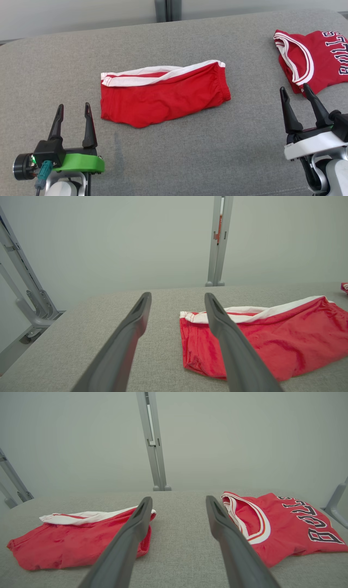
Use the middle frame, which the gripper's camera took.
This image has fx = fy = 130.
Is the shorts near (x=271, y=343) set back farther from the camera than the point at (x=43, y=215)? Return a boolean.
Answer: False
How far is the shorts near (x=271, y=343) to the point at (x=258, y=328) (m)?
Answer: 0.044m.
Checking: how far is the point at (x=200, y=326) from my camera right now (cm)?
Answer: 26.6cm.
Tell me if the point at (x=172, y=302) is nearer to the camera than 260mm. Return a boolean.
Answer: False
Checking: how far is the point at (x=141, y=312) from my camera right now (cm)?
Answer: 8.1cm.
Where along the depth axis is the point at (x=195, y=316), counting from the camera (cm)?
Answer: 27.2cm.
